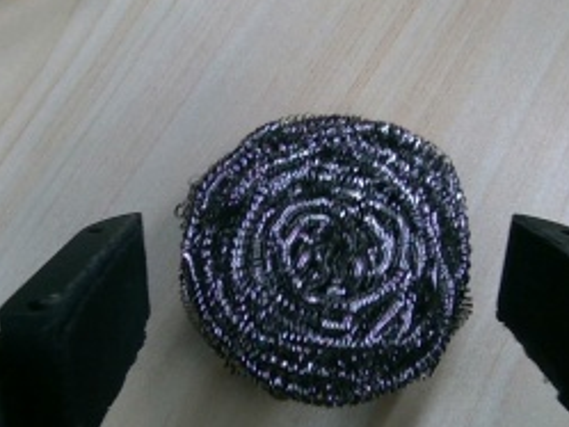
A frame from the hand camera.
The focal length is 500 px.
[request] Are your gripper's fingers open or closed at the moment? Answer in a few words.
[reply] Open, not gripping anything
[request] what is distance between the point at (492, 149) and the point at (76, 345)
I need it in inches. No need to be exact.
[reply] 5 inches
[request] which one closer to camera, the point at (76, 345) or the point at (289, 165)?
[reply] the point at (76, 345)
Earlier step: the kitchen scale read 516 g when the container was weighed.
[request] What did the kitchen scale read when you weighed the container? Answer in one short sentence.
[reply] The kitchen scale read 516 g.
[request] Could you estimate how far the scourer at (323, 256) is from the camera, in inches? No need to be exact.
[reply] 3 inches
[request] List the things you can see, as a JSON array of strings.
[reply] ["metal scourer", "wood-grain surface", "two black gripper fingers"]
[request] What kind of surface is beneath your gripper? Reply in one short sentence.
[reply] It is a pale surface with a wood-grain pattern.
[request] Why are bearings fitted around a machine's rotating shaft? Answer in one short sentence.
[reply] Bearings support the shaft and reduce friction as it turns.
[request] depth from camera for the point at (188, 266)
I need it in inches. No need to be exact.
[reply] 4 inches
